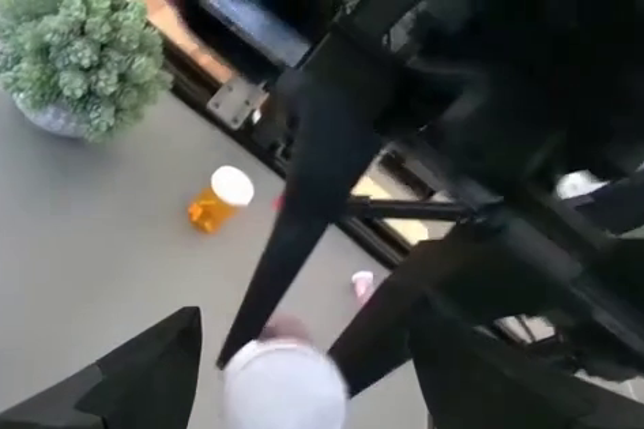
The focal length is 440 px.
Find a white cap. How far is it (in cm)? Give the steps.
Pixel: (286, 395)
Endpoints: (223, 404), (346, 404)
Size in pixels = 346 - 223 = 123 px
Real size ~ 2.6 cm
Depth = focal length * real size / size in pixels = 440 * 2.6 / 123 = 9.3 cm
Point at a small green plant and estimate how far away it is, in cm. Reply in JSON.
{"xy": [78, 60], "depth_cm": 33.1}
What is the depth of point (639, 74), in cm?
8.2
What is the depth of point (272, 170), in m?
0.605
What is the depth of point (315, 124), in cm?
10.3
